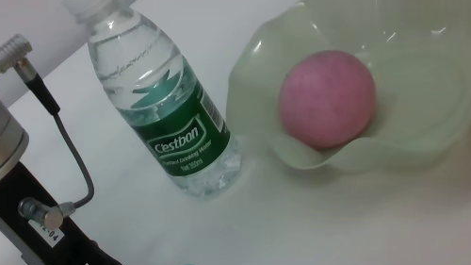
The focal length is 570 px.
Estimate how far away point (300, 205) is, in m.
0.381
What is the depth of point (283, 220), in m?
0.379
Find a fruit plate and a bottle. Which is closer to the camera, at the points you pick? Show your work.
Fruit plate: at (410, 12), depth ≈ 43.2 cm
Bottle: at (153, 87), depth ≈ 37.1 cm
Depths: 37.1 < 43.2
Closer to the camera: bottle
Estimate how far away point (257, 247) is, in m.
0.374
